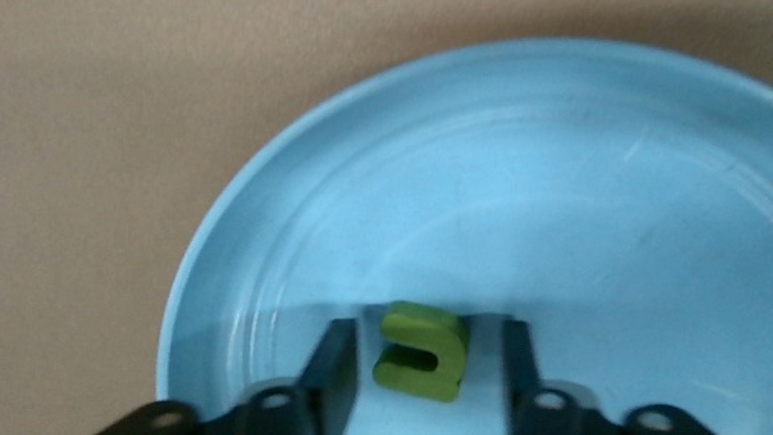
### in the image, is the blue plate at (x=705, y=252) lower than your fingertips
no

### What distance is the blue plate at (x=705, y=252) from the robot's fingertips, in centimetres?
about 8.2 cm

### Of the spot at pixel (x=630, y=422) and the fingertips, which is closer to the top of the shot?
the fingertips

